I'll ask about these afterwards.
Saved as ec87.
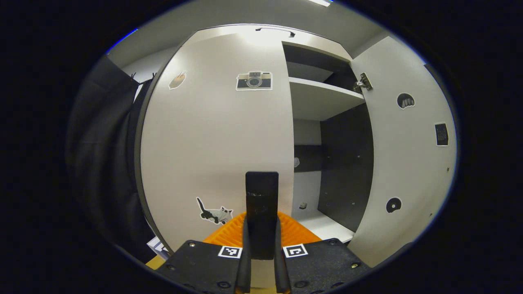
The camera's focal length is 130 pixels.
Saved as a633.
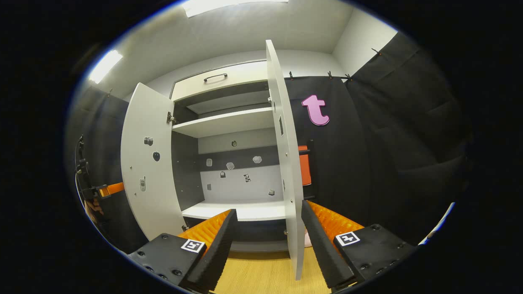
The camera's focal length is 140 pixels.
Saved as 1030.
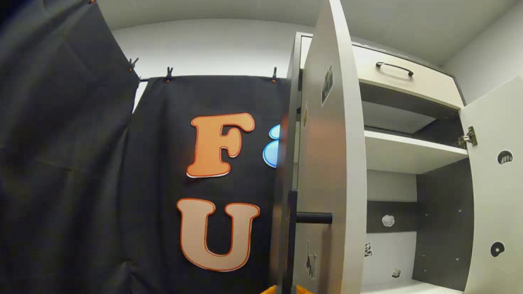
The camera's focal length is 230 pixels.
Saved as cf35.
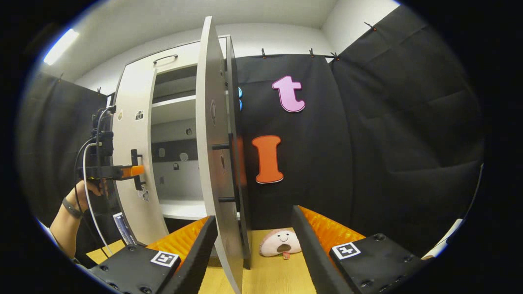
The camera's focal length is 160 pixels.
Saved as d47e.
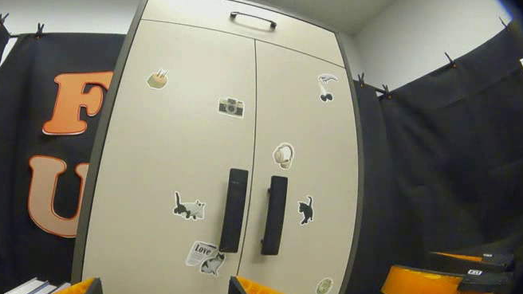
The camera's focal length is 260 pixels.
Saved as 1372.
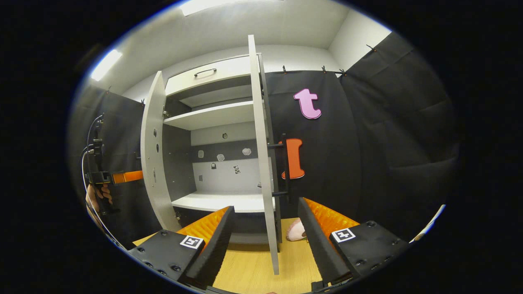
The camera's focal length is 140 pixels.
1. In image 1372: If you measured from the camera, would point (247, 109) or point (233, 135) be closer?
Point (247, 109)
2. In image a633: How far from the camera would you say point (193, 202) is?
611 mm
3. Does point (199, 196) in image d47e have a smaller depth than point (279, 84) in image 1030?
Yes
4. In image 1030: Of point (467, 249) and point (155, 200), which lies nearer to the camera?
Point (467, 249)
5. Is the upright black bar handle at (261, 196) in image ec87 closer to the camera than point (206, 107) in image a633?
Yes
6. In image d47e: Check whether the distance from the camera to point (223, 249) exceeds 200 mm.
Yes
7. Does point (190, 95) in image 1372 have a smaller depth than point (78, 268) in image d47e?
No
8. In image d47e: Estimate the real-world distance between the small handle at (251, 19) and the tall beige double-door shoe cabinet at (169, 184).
508 mm
